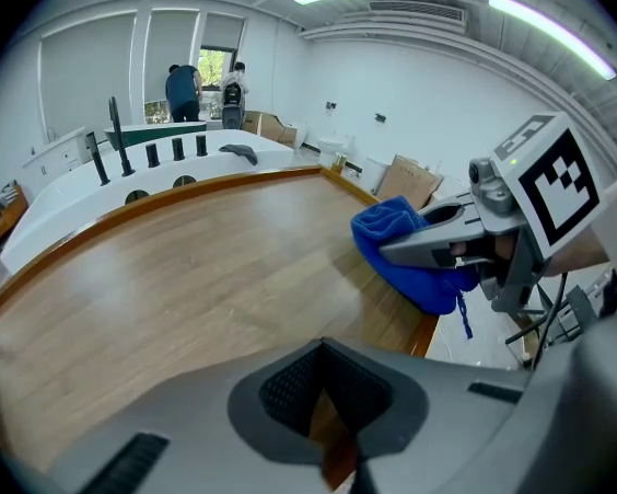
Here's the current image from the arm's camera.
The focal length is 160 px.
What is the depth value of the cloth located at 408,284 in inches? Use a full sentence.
The image puts the cloth located at 408,284 at a depth of 5.8 in.
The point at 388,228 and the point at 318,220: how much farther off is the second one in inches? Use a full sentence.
From the viewpoint, the point at 318,220 is farther than the point at 388,228 by approximately 2.7 in.
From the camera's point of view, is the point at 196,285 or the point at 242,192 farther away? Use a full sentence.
Out of the point at 242,192 and the point at 196,285, the one further from the camera is the point at 242,192.
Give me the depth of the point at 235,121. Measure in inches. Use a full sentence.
The point at 235,121 sits 92.8 in from the camera.
